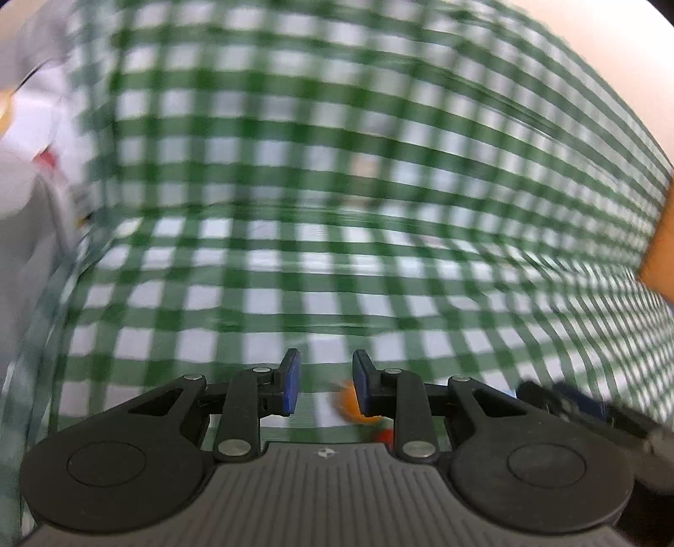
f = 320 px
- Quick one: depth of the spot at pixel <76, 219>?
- 271 millimetres
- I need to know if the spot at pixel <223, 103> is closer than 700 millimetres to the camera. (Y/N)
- Y
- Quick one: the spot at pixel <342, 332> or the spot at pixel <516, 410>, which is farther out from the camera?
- the spot at pixel <342, 332>
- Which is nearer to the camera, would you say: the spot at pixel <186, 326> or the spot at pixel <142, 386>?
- the spot at pixel <142, 386>
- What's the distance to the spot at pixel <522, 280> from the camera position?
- 432 millimetres
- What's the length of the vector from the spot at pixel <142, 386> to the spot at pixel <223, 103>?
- 309 millimetres
